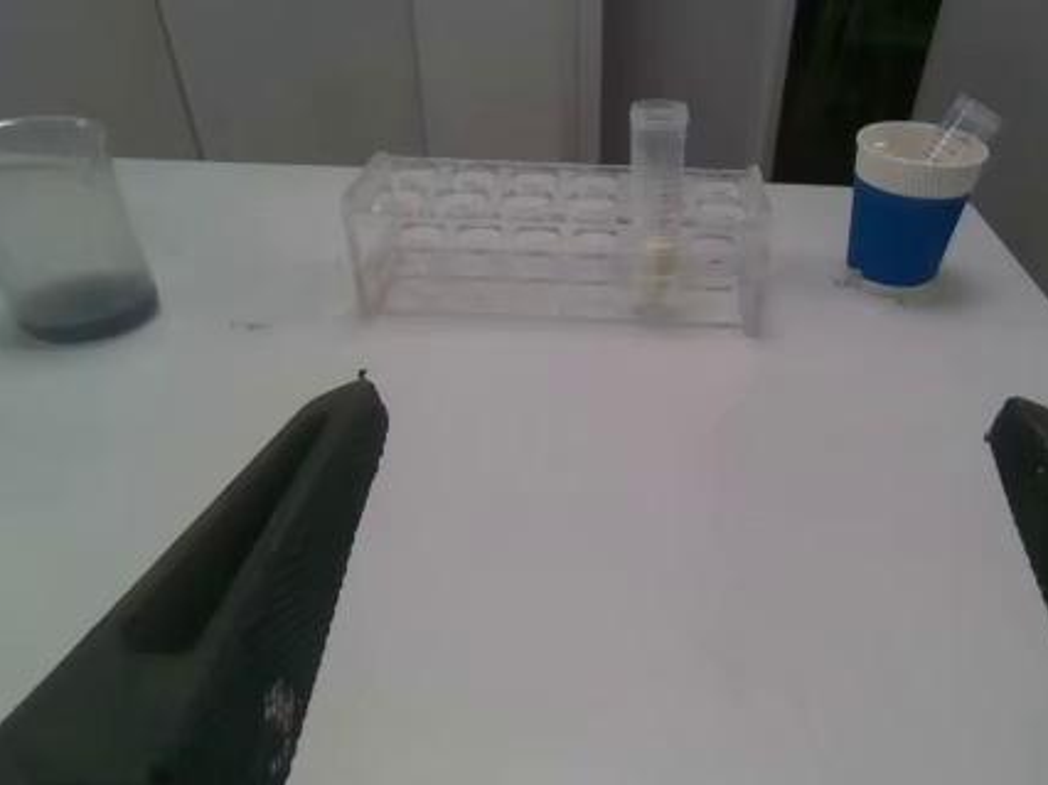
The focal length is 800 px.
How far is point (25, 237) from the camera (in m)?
0.406
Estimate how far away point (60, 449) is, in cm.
37.9
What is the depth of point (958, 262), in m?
0.556
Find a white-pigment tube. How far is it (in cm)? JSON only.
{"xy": [658, 210], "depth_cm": 45.2}
